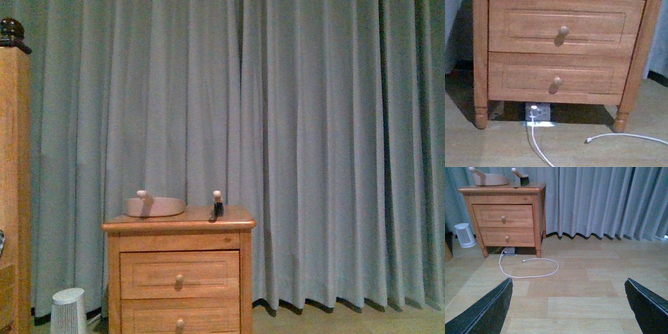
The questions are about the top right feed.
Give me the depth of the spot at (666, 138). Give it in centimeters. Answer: 108.8 centimeters
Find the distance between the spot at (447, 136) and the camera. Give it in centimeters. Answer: 98.8 centimeters
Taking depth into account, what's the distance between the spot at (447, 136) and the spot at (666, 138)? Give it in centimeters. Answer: 65.4 centimeters
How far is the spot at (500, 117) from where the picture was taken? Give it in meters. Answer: 1.110 meters
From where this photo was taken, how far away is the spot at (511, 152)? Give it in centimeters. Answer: 94.7 centimeters
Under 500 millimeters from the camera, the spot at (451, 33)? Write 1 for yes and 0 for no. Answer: 0
